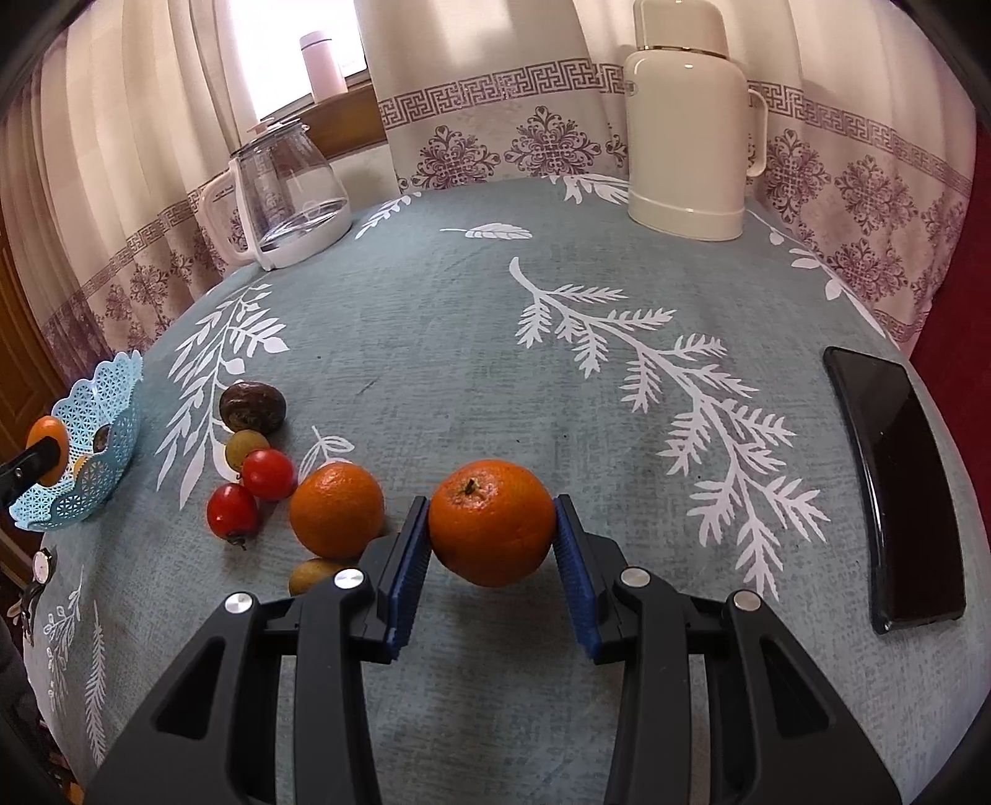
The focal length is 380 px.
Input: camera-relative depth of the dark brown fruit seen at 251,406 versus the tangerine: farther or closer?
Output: Farther.
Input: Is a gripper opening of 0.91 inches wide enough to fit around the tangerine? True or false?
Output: False.
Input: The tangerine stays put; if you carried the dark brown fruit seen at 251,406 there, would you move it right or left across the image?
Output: Right.
